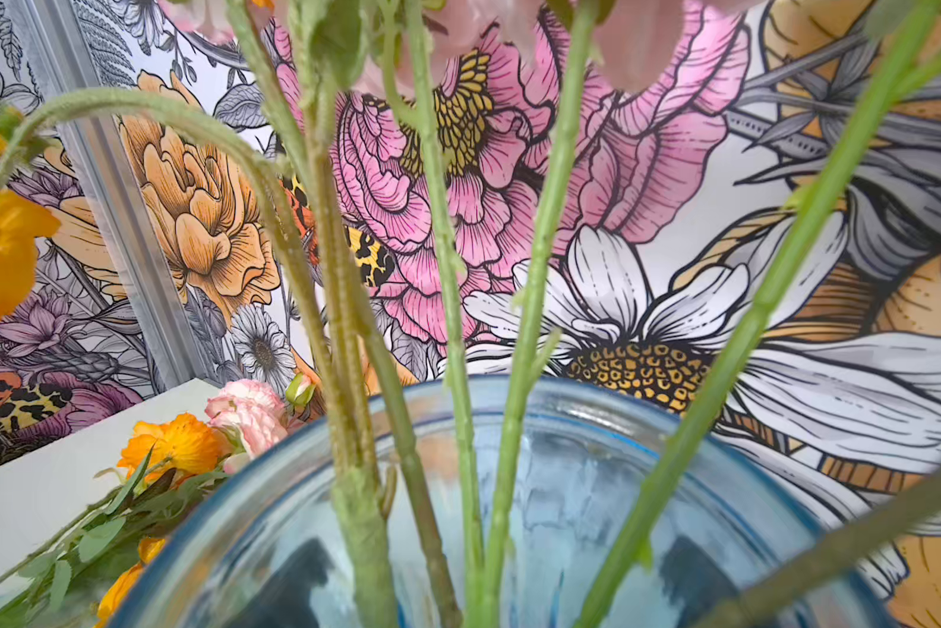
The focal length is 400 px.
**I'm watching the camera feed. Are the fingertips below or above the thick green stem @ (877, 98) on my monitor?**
below

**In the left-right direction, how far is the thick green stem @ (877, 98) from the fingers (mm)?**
152 mm right

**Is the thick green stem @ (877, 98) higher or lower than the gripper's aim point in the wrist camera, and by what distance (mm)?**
95 mm up

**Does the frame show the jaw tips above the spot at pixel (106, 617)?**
yes

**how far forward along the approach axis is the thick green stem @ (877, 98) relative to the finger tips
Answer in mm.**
about 116 mm

